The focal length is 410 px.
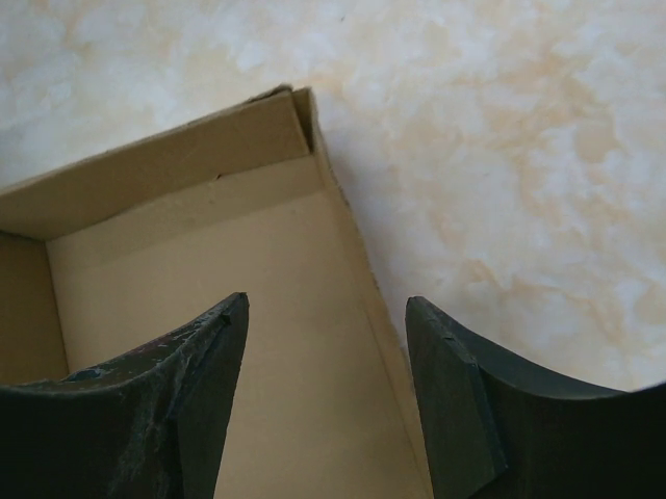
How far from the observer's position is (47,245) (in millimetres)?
253

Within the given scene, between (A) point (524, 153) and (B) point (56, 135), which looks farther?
(B) point (56, 135)

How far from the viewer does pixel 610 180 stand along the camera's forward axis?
0.23 metres

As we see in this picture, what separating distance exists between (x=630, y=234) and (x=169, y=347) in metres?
0.24

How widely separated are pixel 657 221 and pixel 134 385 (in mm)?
266

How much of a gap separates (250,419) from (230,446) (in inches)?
0.71

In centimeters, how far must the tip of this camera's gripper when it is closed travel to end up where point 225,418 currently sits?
5.0

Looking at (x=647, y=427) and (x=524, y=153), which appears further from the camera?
(x=524, y=153)

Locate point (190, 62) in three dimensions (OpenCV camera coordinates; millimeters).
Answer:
(-94, -125, 267)

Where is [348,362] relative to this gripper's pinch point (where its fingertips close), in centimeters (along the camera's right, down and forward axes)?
(1.2, 4.0, 7.6)

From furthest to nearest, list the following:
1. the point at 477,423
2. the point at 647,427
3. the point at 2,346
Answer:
the point at 2,346 > the point at 477,423 > the point at 647,427

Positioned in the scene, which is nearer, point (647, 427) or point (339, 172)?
point (647, 427)

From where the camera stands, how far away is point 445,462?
100 millimetres

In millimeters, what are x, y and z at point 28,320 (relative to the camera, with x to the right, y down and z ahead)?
(-169, 38, 224)

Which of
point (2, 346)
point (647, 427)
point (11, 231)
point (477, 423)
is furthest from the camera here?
point (11, 231)

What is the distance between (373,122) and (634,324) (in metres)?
0.18

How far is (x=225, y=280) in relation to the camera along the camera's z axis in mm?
240

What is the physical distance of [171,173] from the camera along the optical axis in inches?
8.83

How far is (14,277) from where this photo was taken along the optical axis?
22.5cm

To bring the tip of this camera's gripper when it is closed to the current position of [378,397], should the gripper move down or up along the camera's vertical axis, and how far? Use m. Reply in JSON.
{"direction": "down", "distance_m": 0.059}

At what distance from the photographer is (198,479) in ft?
0.31

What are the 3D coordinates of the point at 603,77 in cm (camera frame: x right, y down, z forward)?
(16.1, -10.4, 24.0)

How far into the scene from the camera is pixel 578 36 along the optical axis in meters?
0.24

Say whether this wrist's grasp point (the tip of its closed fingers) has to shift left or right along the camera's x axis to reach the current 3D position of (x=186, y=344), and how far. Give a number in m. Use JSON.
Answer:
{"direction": "left", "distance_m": 0.030}

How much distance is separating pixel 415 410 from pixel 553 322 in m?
0.09

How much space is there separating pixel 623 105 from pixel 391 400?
0.22 m

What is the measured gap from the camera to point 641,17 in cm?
24.4
